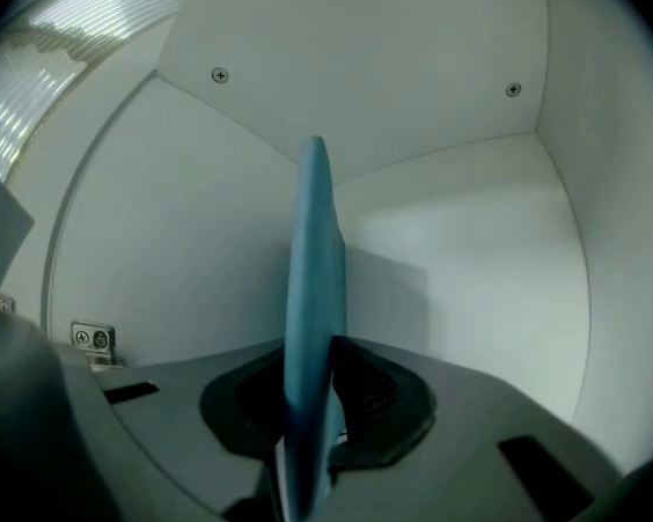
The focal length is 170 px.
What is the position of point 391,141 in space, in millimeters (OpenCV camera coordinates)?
(67, -122, 152)

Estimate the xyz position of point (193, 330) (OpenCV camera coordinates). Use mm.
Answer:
(-93, 50, 102)

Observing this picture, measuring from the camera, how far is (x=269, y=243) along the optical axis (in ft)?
0.529

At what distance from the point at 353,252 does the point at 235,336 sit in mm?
143

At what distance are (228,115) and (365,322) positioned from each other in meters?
0.246

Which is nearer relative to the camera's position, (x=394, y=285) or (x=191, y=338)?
(x=191, y=338)

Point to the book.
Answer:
(310,286)

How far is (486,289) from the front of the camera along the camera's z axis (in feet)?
0.371

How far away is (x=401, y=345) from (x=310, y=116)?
0.228 meters

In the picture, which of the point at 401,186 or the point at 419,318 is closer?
the point at 419,318

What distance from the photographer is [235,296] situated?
13.1cm

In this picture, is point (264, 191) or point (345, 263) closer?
point (264, 191)

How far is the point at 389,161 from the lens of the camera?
179 mm

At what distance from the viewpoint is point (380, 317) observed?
0.549ft

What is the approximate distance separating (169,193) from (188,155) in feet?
0.115

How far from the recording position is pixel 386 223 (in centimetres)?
17.8

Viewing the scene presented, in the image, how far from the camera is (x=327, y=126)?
0.142 metres

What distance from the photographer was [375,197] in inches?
7.47
